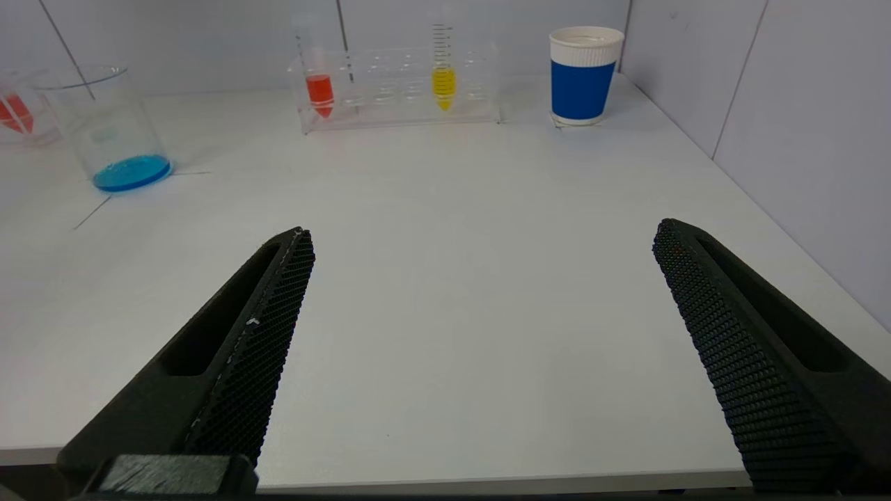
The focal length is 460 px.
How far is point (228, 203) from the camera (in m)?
0.423
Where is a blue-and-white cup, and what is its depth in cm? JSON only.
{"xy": [586, 46], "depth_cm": 45.5}
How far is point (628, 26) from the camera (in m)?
0.629
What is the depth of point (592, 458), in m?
0.219
